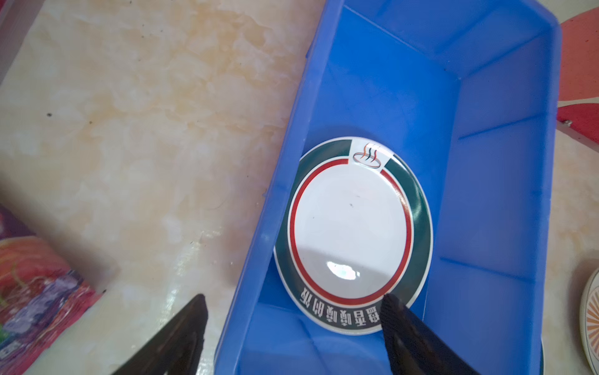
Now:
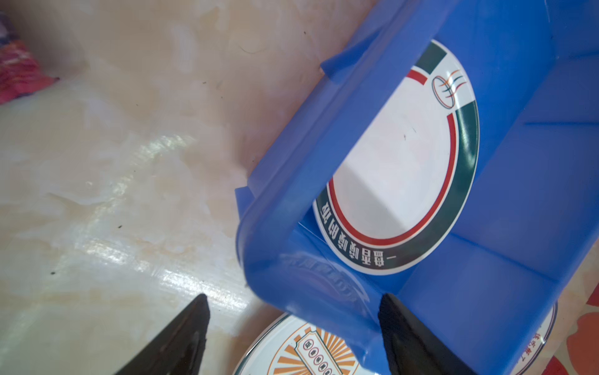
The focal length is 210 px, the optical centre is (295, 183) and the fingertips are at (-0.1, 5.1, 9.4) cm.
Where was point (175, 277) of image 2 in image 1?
out of view
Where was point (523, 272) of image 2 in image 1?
[506, 279]
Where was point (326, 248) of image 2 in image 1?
[318, 327]
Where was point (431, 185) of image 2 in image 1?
[395, 229]
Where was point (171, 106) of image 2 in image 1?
[174, 268]
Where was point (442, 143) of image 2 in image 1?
[388, 192]
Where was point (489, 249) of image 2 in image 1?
[472, 264]
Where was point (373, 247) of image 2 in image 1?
[364, 306]
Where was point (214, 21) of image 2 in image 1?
[187, 202]
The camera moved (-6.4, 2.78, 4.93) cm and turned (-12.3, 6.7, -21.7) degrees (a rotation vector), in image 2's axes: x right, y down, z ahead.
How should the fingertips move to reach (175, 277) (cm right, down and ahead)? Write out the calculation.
Match in image 1: out of view, so can't triangulate
Depth ~ 15.3 cm
Right of the camera ~ -8.7 cm
Down from the camera ~ 6.4 cm
Offset = (right, down, depth) - fingertips = (-8.7, 6.4, 15.3) - (-0.1, 5.1, 9.4) = (-8.6, 1.3, 5.9) cm
Between the fingers? no
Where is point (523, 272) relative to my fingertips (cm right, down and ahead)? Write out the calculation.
Match in image 1: (506, 279)
Lens distortion: small
Without the rotation = (506, 279) rotated by (12.3, -6.7, 21.7) degrees = (413, 277)
Parallax in x = 413 - 523 = -110 px
Pixels from centre = 413 - 295 = 118 px
Depth = (focal length * move right - pixels from centre * move ahead) / parallax = (210 * (-6.4) - 118 * 4.93) / (-110) = (-1344 - 581.74) / (-110) = -1925.74 / (-110) = 17.5 cm
Right of the camera ~ 19.2 cm
Down from the camera ~ 6.9 cm
Offset = (right, down, depth) - fingertips = (19.2, 6.9, 17.5) - (-0.1, 5.1, 9.4) = (19.3, 1.8, 8.1) cm
Between the fingers? no
